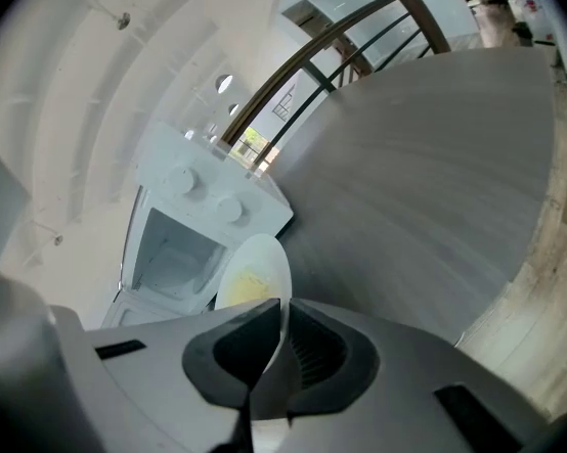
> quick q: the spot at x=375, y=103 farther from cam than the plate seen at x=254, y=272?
yes
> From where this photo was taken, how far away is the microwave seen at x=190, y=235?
Roughly 553 millimeters from the viewpoint.
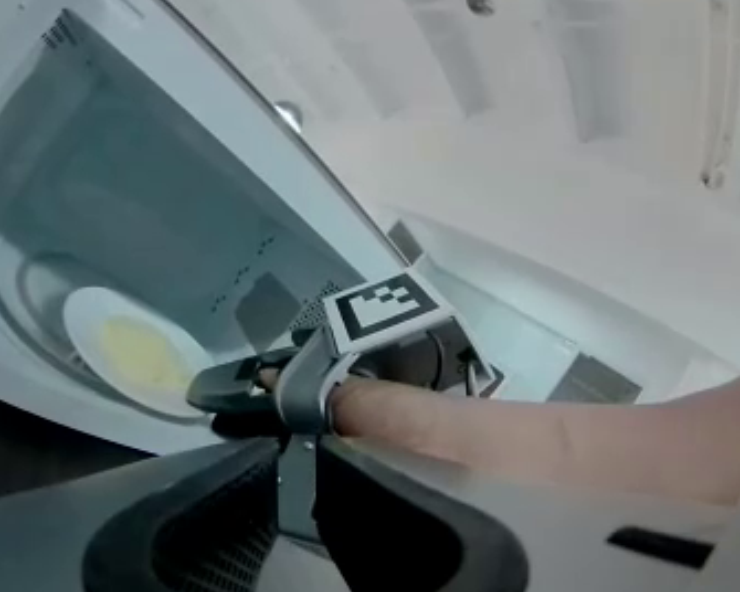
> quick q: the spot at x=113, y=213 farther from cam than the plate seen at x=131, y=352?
yes
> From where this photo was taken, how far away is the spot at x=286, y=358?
Roughly 209 millimeters from the viewpoint.
